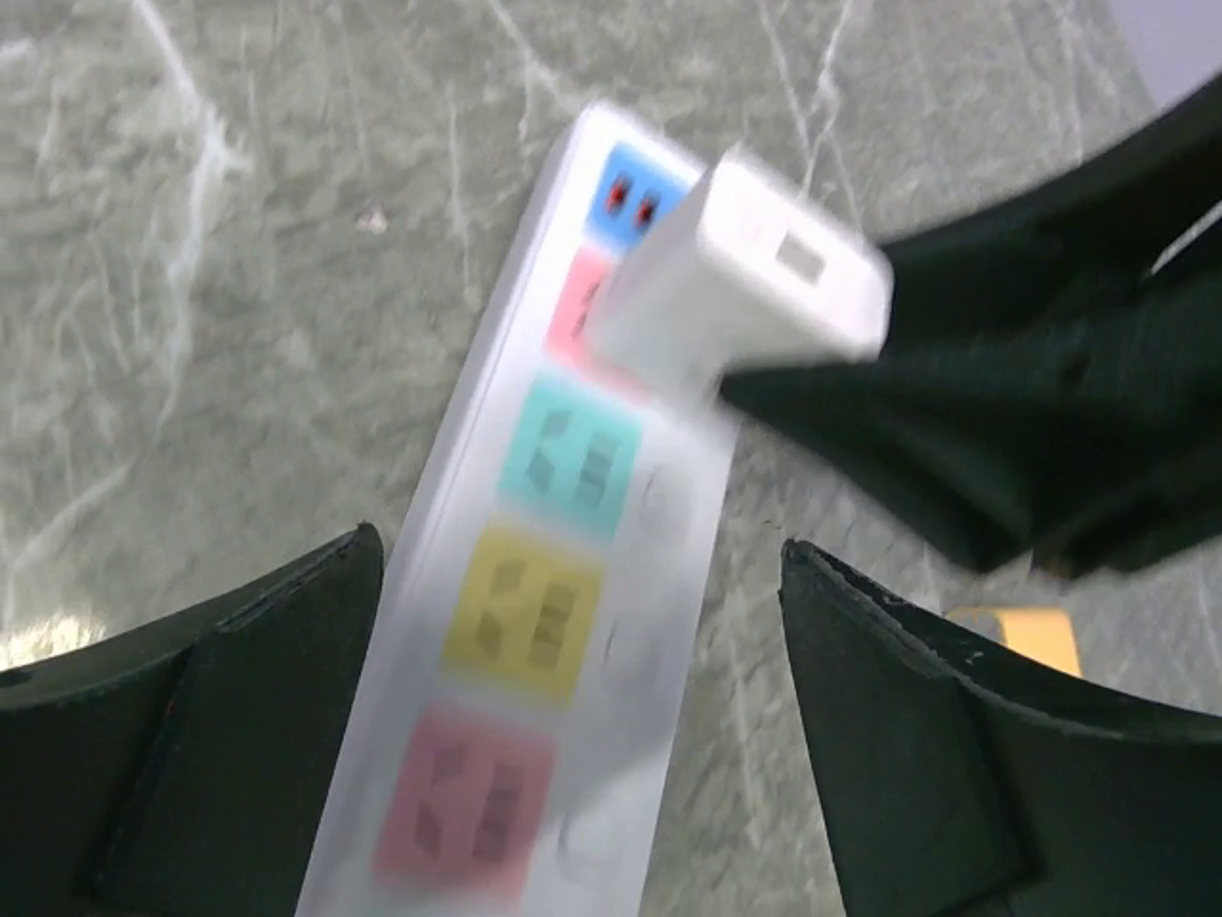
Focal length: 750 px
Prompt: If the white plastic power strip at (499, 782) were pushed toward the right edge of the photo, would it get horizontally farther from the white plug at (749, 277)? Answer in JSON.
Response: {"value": "no"}

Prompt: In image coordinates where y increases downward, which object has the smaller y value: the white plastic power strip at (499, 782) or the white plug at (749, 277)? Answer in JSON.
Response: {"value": "the white plug"}

